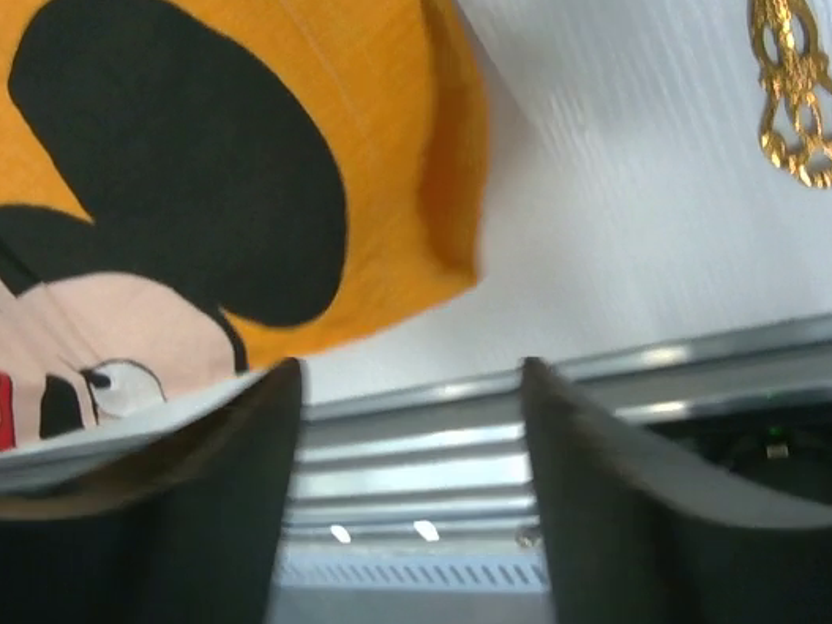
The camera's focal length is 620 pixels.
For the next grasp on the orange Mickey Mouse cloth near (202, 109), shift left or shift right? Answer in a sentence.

In the photo, the orange Mickey Mouse cloth is found to the left of the gripper.

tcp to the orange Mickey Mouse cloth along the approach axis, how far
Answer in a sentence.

In the pointing direction, the distance still to close between the jaws and the orange Mickey Mouse cloth is 12.4 cm.

